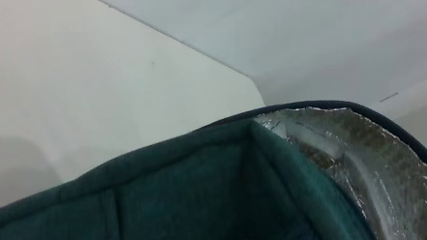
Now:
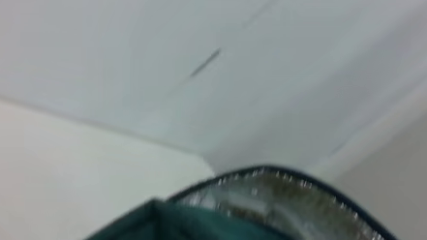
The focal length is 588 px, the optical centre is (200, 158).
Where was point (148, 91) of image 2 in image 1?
[215, 0]
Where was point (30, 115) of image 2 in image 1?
[92, 4]
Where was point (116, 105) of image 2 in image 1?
[179, 10]
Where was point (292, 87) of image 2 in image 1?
[363, 23]
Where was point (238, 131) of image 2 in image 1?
[296, 59]
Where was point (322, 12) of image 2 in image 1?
out of view
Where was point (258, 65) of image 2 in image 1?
out of view
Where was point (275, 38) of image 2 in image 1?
out of view
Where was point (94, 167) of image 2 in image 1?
[147, 71]
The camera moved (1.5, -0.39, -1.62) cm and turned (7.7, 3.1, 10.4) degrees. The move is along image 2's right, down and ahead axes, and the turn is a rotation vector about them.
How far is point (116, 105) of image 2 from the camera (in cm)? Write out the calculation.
In image 1: (179, 10)
Lens distortion: small
Without the rotation = (179, 10) rotated by (-7.7, -3.1, -10.4) degrees = (129, 100)
Disparity in x = 129 - 116 = 13 px
Pixels from centre = 129 - 200 = -71 px
Depth = (focal length × move right - pixels from centre × move ahead) / disparity = (588 × 1.5 - (-71) × (-1.62)) / 13 = (882 - 115.02) / 13 = 766.98 / 13 = 59.0 cm
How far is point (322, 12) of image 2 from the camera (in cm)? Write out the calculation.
In image 1: out of view, so can't triangulate
Depth ≈ 66.0 cm
